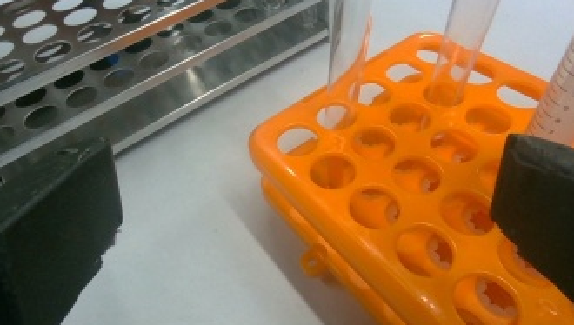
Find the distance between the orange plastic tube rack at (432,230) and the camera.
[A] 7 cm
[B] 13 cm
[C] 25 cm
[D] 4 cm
B
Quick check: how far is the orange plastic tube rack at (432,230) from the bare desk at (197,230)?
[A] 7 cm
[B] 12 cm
B
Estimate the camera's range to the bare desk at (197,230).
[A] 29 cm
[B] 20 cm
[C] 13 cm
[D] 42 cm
B
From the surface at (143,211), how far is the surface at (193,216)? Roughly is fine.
3 cm.
